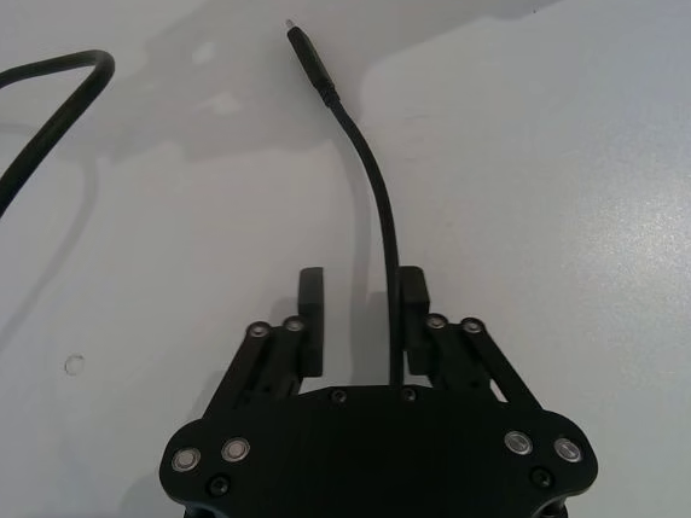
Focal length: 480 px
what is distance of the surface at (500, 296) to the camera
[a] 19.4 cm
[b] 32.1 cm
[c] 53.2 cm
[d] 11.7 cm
a
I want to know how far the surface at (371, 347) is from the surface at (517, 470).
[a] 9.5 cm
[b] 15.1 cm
a
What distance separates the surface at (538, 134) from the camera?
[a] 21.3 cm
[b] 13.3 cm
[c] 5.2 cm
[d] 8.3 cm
a
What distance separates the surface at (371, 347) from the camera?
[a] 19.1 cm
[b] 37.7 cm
a
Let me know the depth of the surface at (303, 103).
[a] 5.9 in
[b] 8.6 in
b
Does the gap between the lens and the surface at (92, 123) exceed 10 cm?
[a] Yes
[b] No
a
